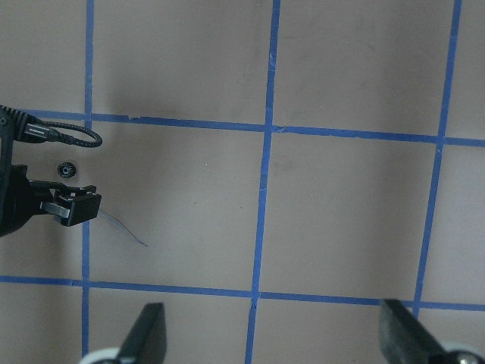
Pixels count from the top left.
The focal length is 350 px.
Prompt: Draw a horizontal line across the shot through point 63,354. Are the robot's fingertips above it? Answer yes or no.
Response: yes

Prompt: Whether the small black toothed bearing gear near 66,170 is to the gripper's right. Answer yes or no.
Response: no

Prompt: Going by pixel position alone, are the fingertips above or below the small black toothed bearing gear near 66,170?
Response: below

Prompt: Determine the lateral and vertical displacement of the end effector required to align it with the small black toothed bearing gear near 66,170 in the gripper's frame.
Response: left: 25.7 cm and up: 3.8 cm

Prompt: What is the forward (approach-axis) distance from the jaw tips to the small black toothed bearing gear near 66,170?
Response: 32.8 cm

